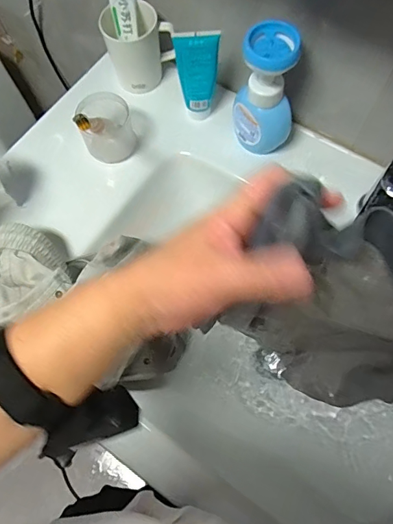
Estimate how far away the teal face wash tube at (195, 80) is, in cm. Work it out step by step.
Edges: (195, 31), (200, 119)
Real span: about 12.4 cm
Span in the image = sqrt((200 - 195)^2 + (119 - 31)^2) = 88 px
Focal length: about 420 px
Distance from the camera = focal length * real span / span in the image = 420 * 12.4 / 88 = 59.2 cm
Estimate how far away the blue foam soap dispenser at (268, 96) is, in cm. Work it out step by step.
Edges: (274, 20), (257, 154)
Real span: about 17.5 cm
Span in the image = sqrt((274 - 257)^2 + (154 - 20)^2) = 135 px
Distance from the camera = focal length * real span / span in the image = 420 * 17.5 / 135 = 54.4 cm
